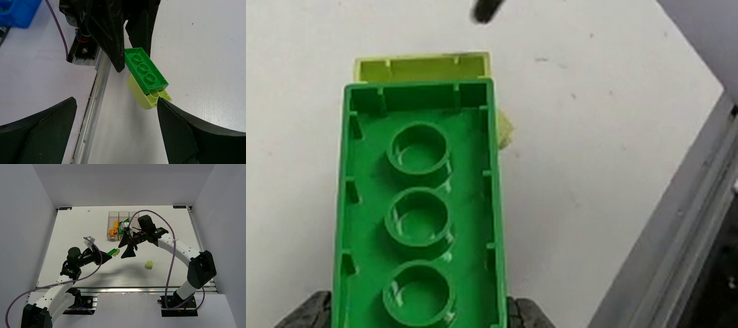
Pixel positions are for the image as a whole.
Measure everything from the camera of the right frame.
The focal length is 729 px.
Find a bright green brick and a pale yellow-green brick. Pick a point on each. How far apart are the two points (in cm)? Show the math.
Bright green brick: pixel (419, 234), depth ~ 14.4 cm
Pale yellow-green brick: pixel (424, 69), depth ~ 16.7 cm
Difference across the image ~ 3.8 cm
Depth difference = 16.7 - 14.4 = 2.3 cm
Straight-line distance = sqrt(difference across the image**2 + depth difference**2) = sqrt(3.8**2 + 2.3**2) = 4.4 cm
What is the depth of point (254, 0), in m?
0.394
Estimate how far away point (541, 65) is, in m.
0.540
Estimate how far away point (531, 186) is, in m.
0.476
